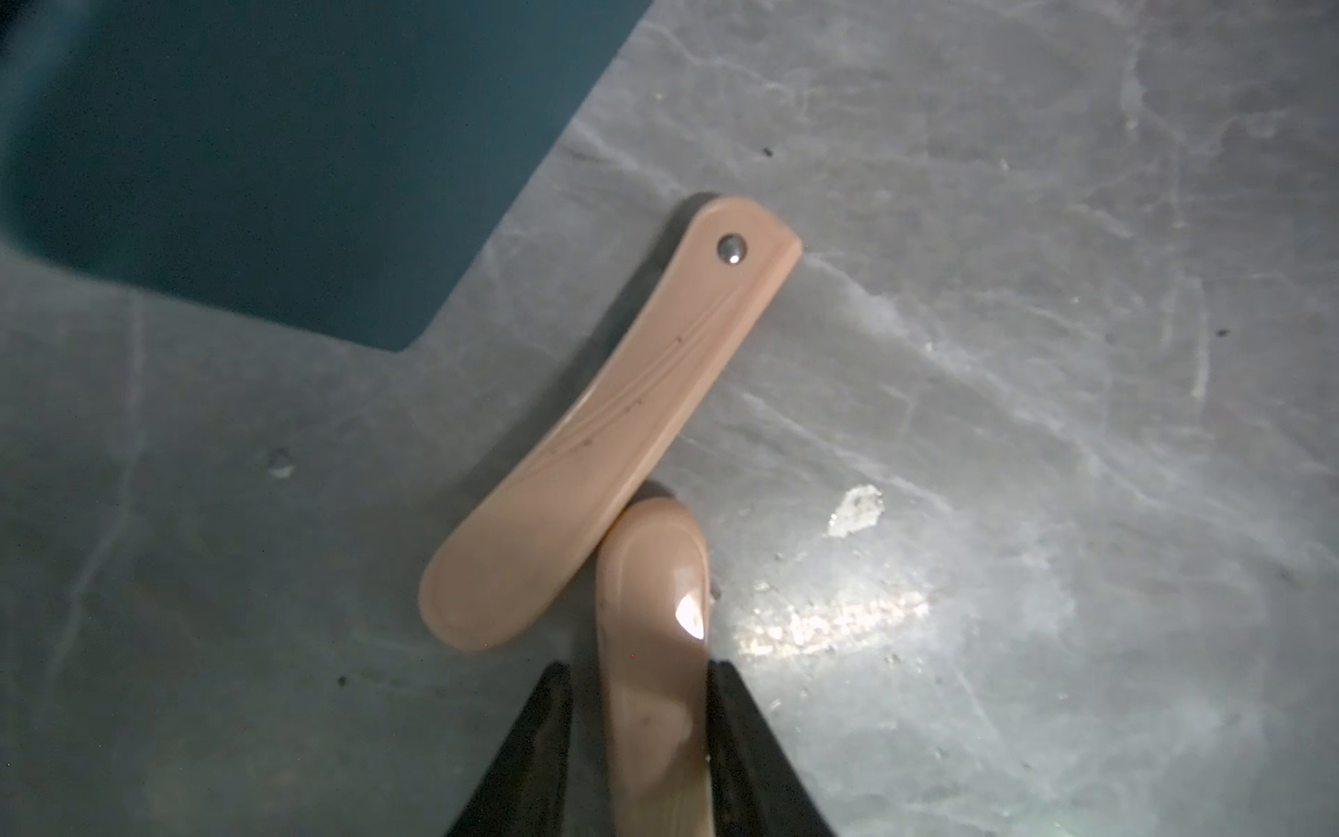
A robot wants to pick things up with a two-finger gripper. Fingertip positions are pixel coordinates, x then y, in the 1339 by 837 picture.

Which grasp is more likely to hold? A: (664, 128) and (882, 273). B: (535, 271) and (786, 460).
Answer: B

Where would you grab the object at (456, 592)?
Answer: [[529, 342], [755, 508]]

